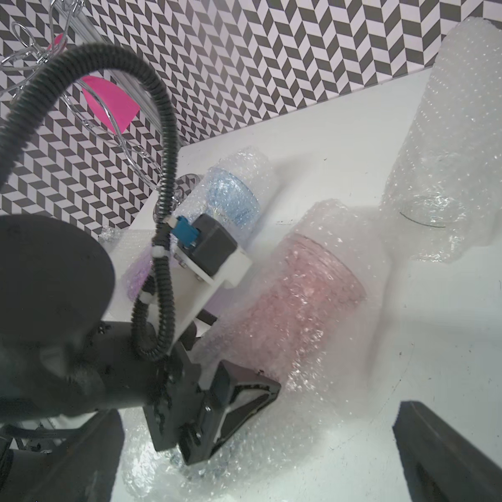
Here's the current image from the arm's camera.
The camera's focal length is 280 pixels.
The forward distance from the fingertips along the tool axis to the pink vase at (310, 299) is one hundred thirty-six millimetres.
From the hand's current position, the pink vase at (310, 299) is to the right.
